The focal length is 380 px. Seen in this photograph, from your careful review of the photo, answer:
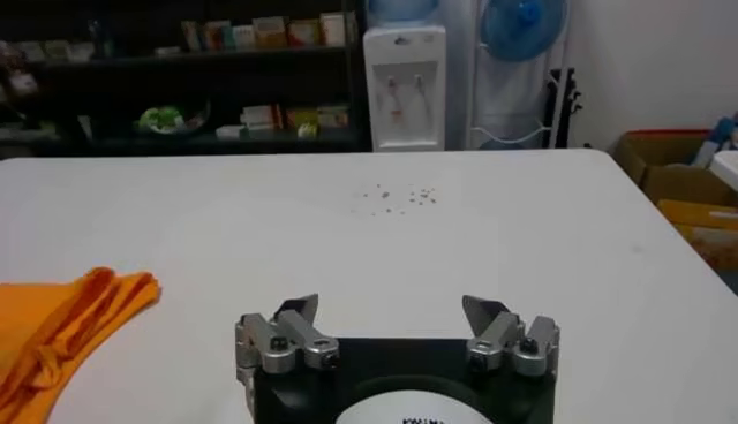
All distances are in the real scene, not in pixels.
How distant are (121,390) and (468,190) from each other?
443mm

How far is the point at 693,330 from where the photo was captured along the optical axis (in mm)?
304

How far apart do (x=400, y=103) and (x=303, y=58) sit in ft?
1.963

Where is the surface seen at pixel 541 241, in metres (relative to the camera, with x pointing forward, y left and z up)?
(0.419, -0.187, -0.031)

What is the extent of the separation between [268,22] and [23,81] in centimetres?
106.8

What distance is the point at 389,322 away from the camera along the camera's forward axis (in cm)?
34.2

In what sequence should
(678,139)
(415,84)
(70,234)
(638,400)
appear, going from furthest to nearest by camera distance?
(678,139)
(415,84)
(70,234)
(638,400)

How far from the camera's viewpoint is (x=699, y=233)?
1.361 m

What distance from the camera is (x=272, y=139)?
1.736m

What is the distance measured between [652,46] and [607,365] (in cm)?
180.3

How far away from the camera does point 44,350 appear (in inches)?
12.89

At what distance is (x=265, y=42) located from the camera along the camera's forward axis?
1672mm

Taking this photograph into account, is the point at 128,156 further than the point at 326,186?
Yes

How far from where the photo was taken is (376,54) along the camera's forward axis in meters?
1.378

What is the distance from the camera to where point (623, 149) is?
5.573ft

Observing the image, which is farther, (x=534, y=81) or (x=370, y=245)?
(x=534, y=81)

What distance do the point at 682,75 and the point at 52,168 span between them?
2193 mm

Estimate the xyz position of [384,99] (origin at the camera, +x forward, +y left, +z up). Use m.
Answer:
(1.478, -0.044, 0.446)

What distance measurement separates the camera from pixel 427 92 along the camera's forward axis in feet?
4.750

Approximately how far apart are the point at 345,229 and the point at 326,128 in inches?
54.53

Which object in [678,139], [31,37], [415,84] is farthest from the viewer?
[31,37]

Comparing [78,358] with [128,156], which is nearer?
[78,358]

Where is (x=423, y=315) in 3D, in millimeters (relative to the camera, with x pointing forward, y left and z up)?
(345, -46, -93)
